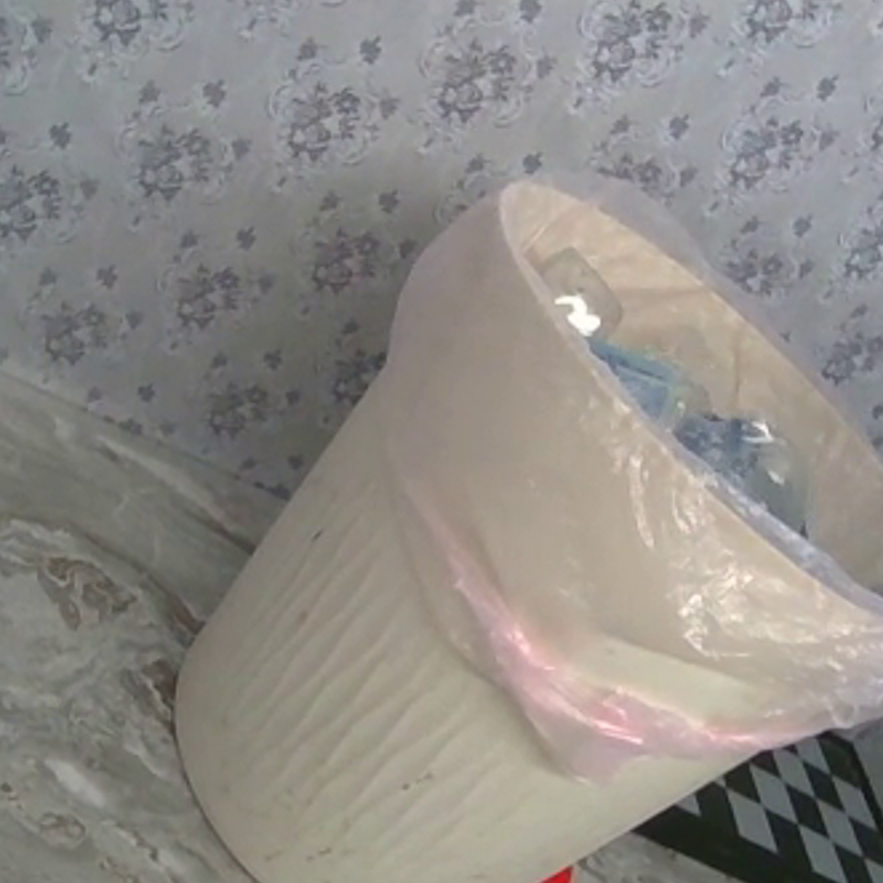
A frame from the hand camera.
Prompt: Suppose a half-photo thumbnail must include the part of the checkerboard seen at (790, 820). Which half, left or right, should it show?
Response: Right

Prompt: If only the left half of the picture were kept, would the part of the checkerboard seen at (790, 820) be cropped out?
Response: Yes

